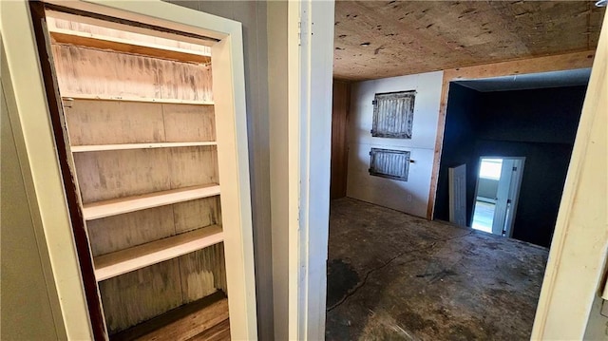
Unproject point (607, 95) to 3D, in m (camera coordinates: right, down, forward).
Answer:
(0.48, -0.12, 0.38)

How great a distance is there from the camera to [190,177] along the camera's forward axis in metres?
2.01

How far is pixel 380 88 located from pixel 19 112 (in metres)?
4.44

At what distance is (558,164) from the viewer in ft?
13.6

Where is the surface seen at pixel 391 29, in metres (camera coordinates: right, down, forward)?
(0.69, -1.10, 1.92)

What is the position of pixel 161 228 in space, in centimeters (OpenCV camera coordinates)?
(-111, 45, 191)

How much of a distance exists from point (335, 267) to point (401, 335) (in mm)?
941

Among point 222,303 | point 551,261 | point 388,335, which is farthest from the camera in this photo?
point 222,303

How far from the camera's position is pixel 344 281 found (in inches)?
95.2

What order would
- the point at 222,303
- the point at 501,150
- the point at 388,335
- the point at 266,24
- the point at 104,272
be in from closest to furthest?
the point at 266,24 → the point at 104,272 → the point at 388,335 → the point at 222,303 → the point at 501,150

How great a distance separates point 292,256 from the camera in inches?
46.5

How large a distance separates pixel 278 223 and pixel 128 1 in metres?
1.06

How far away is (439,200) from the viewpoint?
12.9 feet

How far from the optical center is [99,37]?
4.41 ft

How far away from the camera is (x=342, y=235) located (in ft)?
11.2

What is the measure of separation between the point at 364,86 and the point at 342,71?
1.04 meters

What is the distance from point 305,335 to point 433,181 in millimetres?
3298

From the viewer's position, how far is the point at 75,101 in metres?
1.49

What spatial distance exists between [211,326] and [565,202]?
7.35ft

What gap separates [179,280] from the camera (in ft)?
6.75

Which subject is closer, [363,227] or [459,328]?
[459,328]

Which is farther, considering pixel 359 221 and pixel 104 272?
pixel 359 221
